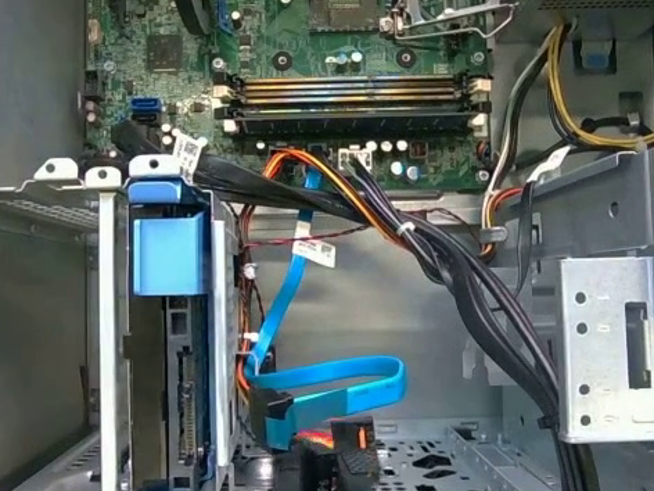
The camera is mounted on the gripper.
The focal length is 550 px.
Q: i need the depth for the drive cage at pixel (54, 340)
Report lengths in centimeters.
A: Close to 27.6 cm.
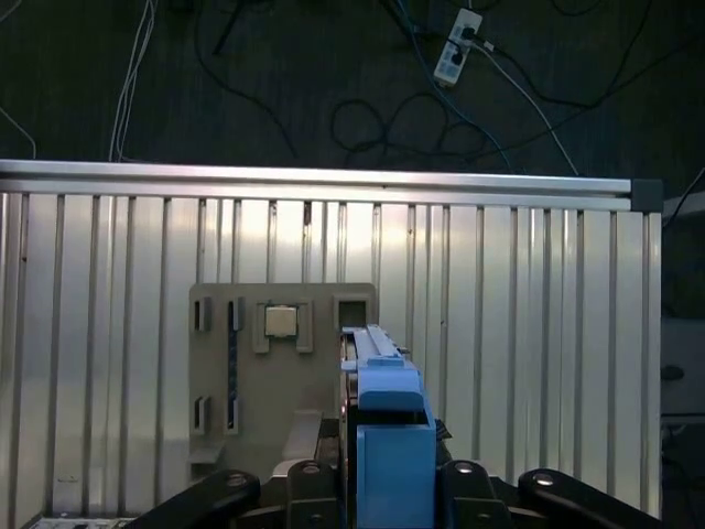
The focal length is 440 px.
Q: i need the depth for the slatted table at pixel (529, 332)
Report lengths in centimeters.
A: Close to 50.5 cm.
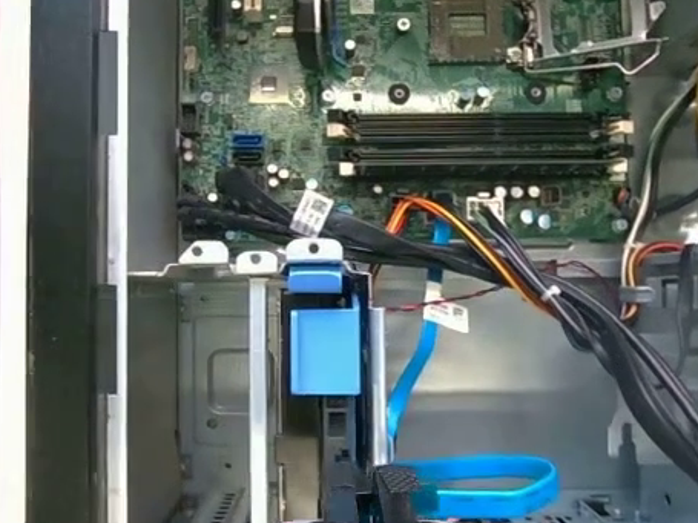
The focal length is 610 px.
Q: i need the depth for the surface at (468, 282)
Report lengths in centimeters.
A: Close to 29.3 cm.
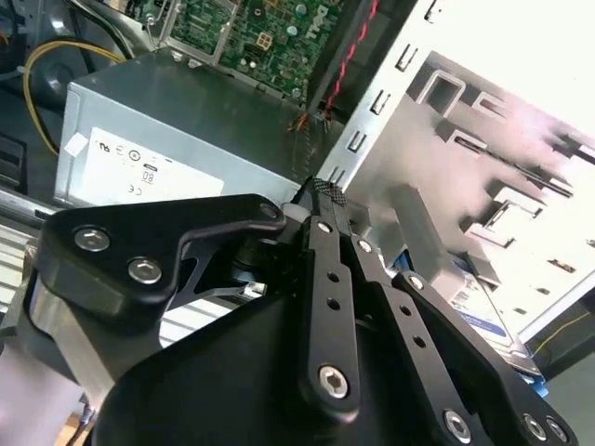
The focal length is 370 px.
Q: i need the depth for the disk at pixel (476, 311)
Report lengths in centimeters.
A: Close to 33.8 cm.
